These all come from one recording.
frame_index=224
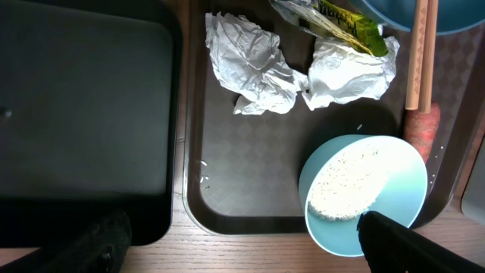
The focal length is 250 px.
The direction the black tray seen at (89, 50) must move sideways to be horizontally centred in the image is right.
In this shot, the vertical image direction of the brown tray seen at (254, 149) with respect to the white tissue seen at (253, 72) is down.
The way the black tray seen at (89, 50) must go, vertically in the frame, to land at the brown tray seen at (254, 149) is down.
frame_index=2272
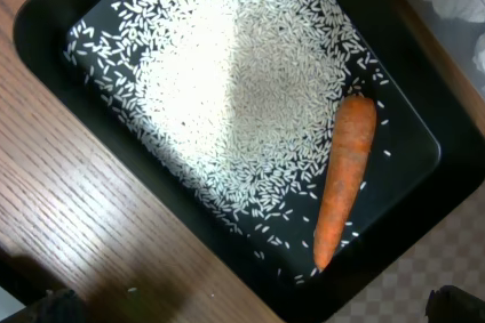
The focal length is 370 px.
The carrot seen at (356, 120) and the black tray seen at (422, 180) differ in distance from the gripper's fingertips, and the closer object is the carrot.
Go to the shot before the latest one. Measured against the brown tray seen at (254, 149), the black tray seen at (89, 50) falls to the left in the image.
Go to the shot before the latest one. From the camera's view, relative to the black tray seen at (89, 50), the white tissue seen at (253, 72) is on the right.
